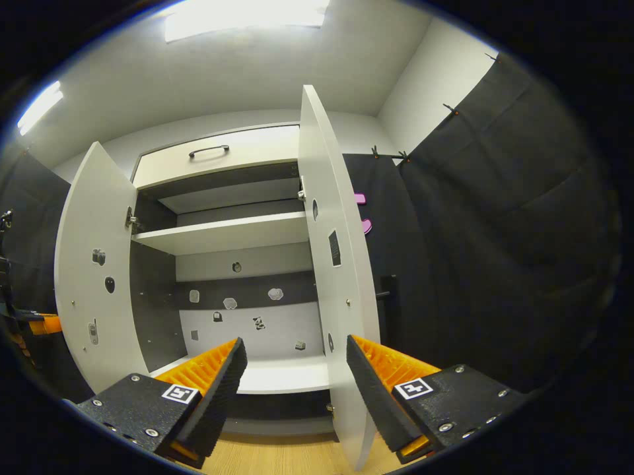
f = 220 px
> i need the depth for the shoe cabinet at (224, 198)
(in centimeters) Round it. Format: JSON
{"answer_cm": 45}
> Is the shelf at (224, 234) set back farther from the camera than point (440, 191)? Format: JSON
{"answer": false}
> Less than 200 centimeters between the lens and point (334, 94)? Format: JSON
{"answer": true}
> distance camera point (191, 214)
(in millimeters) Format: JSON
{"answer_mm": 494}
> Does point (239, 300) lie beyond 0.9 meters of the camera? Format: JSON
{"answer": false}
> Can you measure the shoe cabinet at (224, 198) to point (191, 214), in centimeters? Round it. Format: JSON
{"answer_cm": 13}
